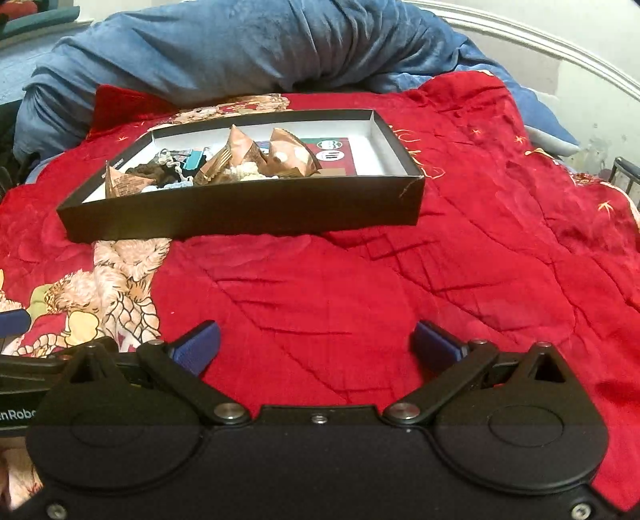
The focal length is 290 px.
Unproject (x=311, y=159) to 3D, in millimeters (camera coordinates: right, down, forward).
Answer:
(-6, -80, 252)

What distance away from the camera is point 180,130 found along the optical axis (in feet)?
1.203

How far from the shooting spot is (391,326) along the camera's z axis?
0.488 feet

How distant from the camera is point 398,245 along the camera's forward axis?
7.66 inches

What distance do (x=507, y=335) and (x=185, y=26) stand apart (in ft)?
2.446

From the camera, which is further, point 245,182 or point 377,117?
point 377,117

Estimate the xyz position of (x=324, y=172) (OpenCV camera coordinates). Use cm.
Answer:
(0.6, -7.6, 27.9)

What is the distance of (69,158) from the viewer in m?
0.419

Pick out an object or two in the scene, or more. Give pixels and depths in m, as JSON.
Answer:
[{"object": "dark red printed card", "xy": [334, 154], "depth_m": 0.315}]

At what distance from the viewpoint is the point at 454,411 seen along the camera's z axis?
52 millimetres

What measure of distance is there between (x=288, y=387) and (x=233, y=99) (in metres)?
0.671

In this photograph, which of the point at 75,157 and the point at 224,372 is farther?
the point at 75,157

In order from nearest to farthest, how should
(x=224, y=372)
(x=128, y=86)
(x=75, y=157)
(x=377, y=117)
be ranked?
(x=224, y=372) < (x=377, y=117) < (x=75, y=157) < (x=128, y=86)

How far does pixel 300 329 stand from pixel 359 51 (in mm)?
689

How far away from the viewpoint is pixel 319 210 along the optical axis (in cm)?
20.2

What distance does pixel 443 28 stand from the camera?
0.572 meters

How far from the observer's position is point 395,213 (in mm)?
201

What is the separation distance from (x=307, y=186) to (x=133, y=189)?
16.0 cm
